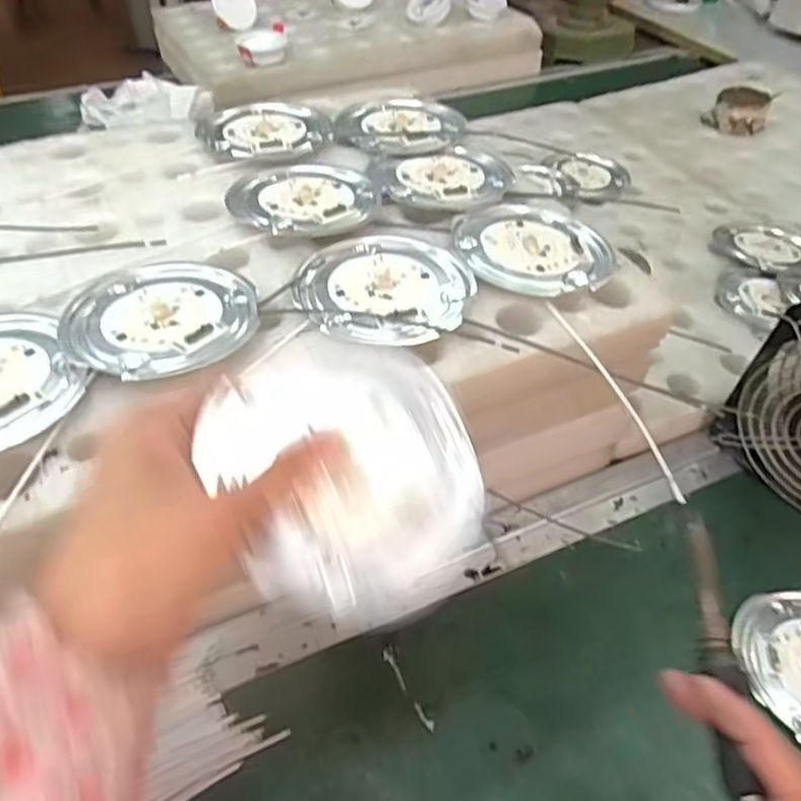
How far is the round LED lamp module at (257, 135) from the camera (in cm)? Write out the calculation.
Opposite edges: (197, 131), (333, 131)
Physical size: about 10.7 cm
Size in pixels = 333 - 197 = 136 px
Focal length: about 650 px
Depth = focal length * physical size / size in pixels = 650 * 10.7 / 136 = 51.1 cm
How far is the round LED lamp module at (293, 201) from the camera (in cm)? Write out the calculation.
Opposite edges: (224, 201), (380, 201)
Physical size: about 10.7 cm
Size in pixels = 380 - 224 = 156 px
Depth = focal length * physical size / size in pixels = 650 * 10.7 / 156 = 44.6 cm
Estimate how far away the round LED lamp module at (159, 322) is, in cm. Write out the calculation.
Opposite edges: (59, 342), (257, 299)
Physical size: about 11.3 cm
Size in pixels = sqrt((257 - 59)^2 + (342 - 299)^2) = 203 px
Depth = focal length * physical size / size in pixels = 650 * 11.3 / 203 = 36.2 cm
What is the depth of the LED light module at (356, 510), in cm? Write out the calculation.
Opposite edges: (273, 356), (413, 594)
Physical size: about 10.8 cm
Size in pixels = sqrt((413 - 273)^2 + (594 - 356)^2) = 276 px
Depth = focal length * physical size / size in pixels = 650 * 10.8 / 276 = 25.4 cm
